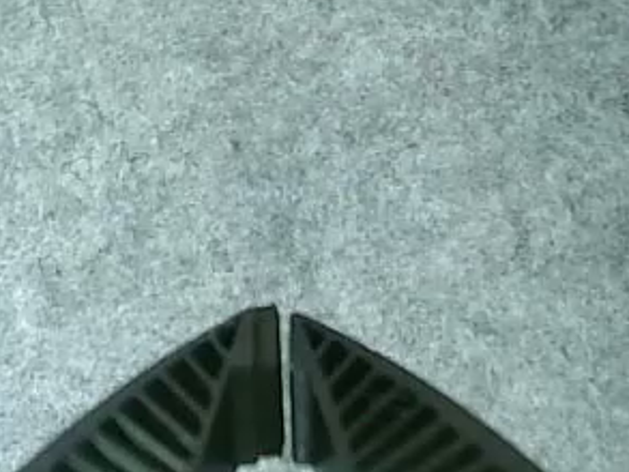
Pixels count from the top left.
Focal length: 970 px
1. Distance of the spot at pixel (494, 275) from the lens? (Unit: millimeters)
264 mm
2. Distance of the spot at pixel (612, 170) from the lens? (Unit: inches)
10.0 in
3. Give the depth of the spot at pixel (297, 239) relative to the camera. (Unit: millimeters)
272 mm
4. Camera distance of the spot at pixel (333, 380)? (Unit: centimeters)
11.9 cm
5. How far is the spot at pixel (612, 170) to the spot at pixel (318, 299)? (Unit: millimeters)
87 mm
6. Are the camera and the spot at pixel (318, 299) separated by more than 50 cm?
no
